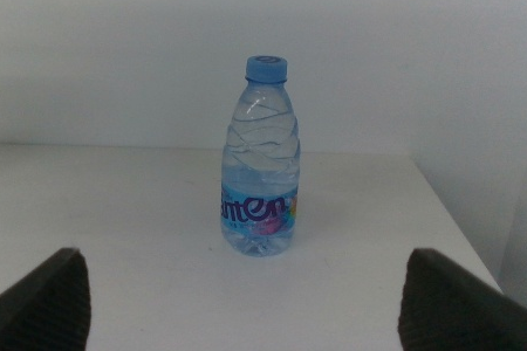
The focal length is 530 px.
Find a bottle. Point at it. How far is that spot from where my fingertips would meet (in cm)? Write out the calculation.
Where the fingertips would meet: at (251, 281), depth ~ 11.9 cm
Bottle: at (261, 149), depth ~ 42.8 cm
Forward = object depth - fingertip depth = 42.8 - 11.9 = 30.9 cm
Right of the fingertips ~ 2.6 cm
Down from the fingertips ~ -2.5 cm
Total distance = sqrt(forward**2 + right**2 + down**2) = sqrt(30.9**2 + 2.6**2 + (-2.5)**2) = 31.1 cm
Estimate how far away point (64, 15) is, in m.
0.621
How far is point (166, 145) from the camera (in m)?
0.681
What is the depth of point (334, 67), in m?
0.634
